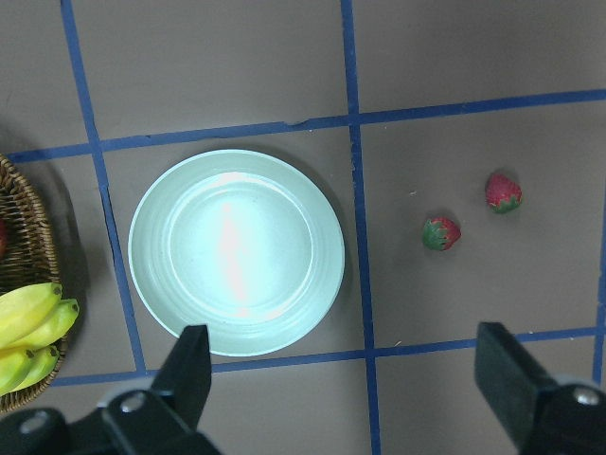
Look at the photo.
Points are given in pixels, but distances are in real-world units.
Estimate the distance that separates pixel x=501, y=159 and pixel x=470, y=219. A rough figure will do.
approx. 6 centimeters
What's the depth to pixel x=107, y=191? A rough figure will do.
approx. 42 centimeters
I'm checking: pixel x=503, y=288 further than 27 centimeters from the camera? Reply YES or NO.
YES
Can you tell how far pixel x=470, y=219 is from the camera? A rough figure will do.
approx. 43 centimeters
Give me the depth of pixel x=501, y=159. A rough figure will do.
approx. 41 centimeters
